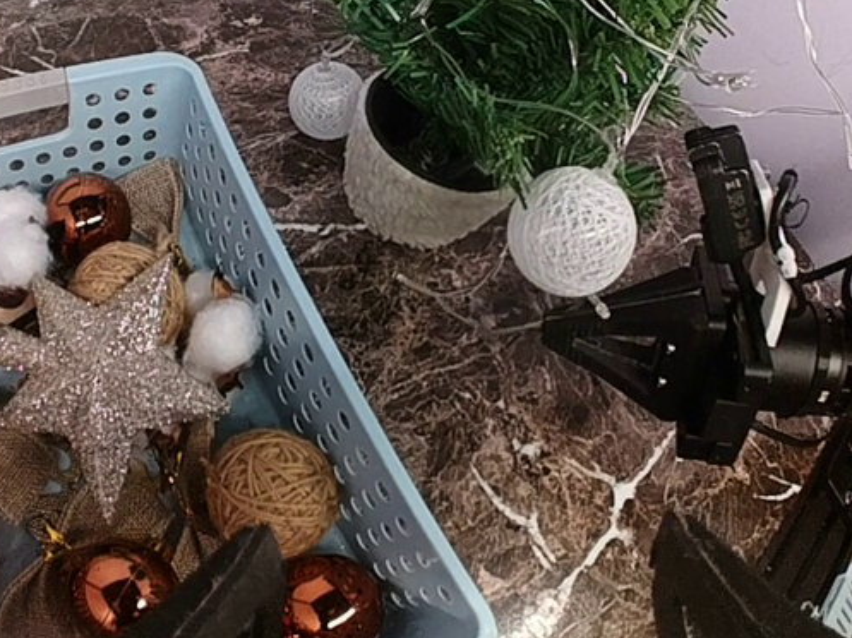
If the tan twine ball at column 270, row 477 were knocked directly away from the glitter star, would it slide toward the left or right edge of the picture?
right
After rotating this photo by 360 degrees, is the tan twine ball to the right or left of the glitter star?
right
